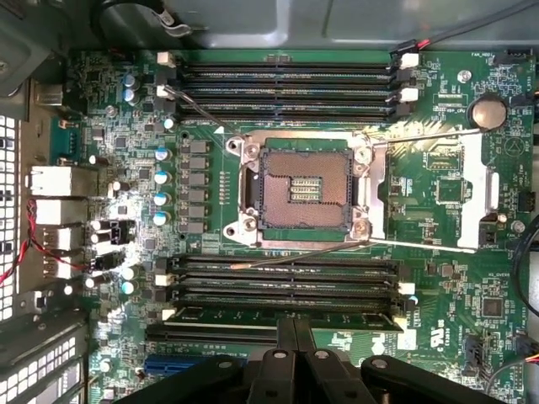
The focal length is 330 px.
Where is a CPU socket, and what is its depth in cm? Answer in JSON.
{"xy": [307, 193], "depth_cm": 21.3}
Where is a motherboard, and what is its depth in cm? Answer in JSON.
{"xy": [396, 159], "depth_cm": 21.2}
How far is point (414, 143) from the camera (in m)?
0.211
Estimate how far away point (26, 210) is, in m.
0.190
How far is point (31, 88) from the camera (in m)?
0.192
